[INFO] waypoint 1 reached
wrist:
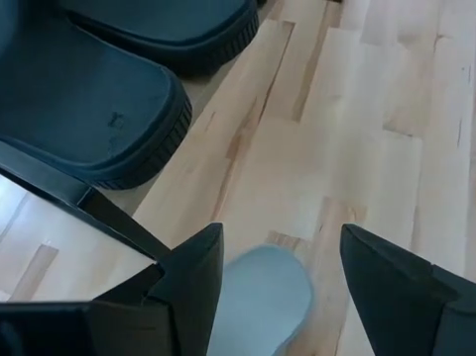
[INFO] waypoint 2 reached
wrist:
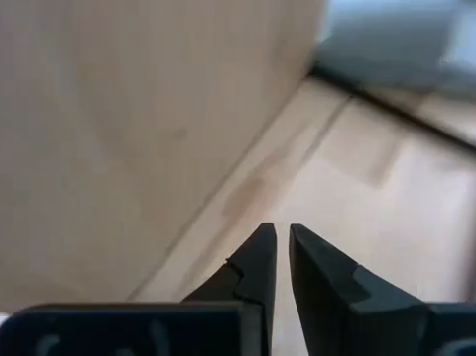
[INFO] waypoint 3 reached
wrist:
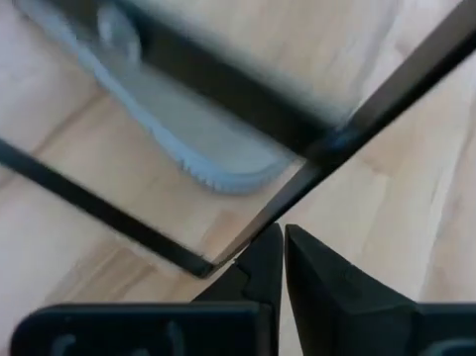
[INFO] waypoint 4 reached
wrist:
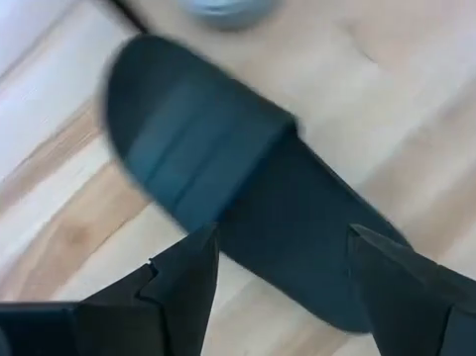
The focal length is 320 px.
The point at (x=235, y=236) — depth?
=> approximately 8.3 inches
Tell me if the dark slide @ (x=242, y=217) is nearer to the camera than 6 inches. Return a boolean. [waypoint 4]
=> false
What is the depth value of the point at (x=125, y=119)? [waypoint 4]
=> approximately 7.7 inches
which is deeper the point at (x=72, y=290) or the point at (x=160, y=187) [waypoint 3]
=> the point at (x=160, y=187)
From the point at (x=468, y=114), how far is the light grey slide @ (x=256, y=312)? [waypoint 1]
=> approximately 11.9 inches
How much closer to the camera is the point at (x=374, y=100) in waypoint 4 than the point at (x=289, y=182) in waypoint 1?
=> 4.3 inches
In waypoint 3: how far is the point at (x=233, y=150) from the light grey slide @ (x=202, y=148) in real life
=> approximately 0.7 inches
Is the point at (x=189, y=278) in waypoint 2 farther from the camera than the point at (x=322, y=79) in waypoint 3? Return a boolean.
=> false
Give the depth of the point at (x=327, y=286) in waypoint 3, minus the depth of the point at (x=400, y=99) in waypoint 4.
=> -6.1 inches
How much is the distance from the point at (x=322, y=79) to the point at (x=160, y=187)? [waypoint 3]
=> approximately 6.1 inches
